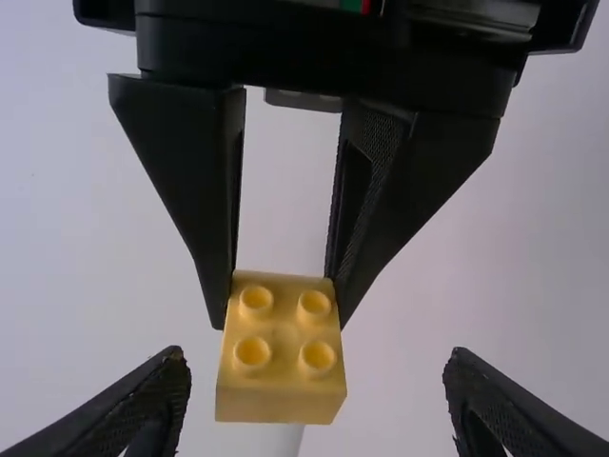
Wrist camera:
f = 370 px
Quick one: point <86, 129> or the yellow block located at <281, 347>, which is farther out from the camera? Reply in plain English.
Of the yellow block located at <281, 347> and point <86, 129>, the one sitting further away is point <86, 129>.

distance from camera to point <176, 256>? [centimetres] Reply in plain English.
The distance from the camera to point <176, 256> is 43.5 cm.

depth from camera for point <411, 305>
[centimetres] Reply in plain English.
From where the picture was taken, point <411, 305> is about 32.1 cm away.

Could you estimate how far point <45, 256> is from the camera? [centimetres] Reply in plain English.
The camera sees point <45, 256> at a depth of 42.1 cm.

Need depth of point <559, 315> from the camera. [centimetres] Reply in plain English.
Relative to the camera, point <559, 315> sits at a depth of 20.3 cm.

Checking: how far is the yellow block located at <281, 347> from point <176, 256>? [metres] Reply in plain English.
The segment joining the yellow block located at <281, 347> and point <176, 256> has a length of 0.375 m.

